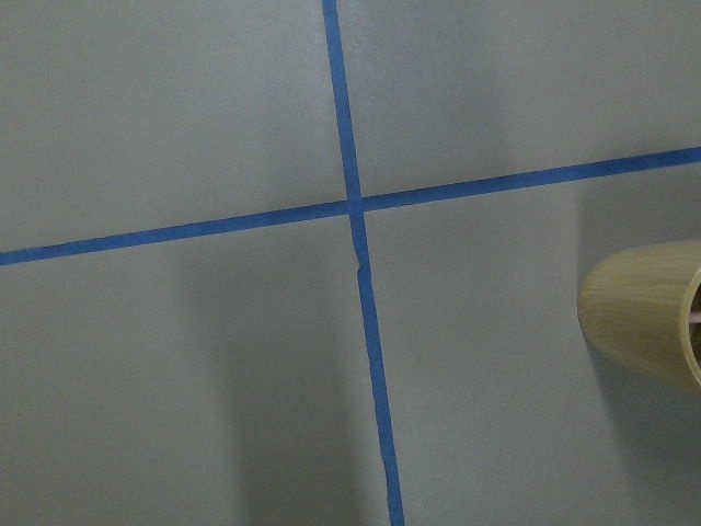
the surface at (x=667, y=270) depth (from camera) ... 24 centimeters
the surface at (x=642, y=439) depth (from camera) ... 34 centimeters
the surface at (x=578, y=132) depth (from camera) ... 34 centimeters
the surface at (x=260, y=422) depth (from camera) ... 37 centimeters
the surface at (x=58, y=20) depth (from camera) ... 38 centimeters
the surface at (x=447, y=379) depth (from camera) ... 35 centimeters
